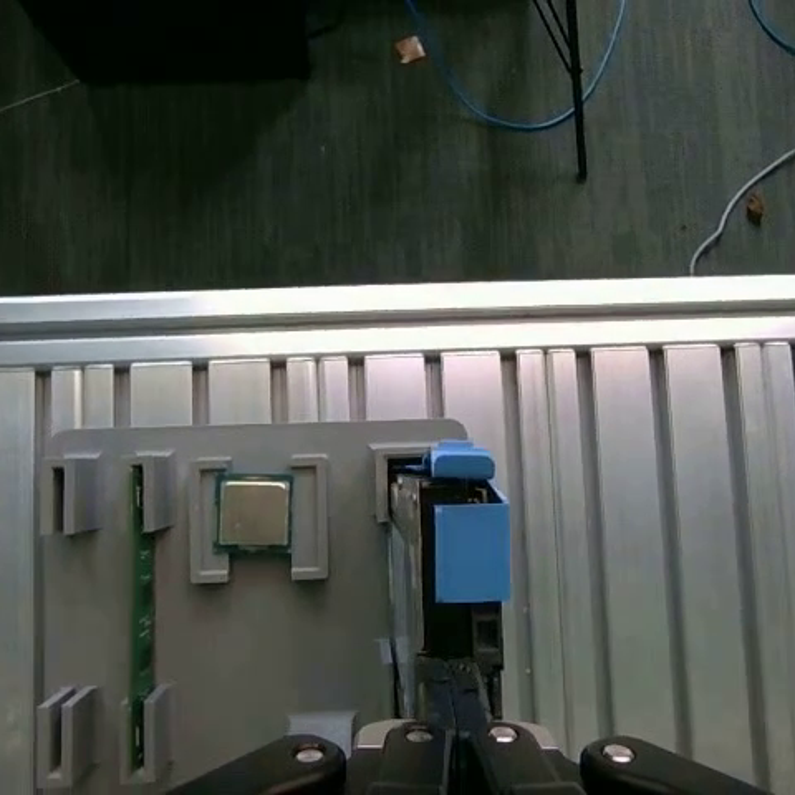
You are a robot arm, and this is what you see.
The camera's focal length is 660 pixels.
the chip at [252, 515] measured width: 3 centimeters.
the memory stick at [141, 615] z distance from camera: 29 centimeters.
farther from camera (the disk at [446, 530] vs the holder at [308, 547]): The holder.
spatial distance the disk at [446, 530] to the holder at [308, 547]: 15 centimeters.
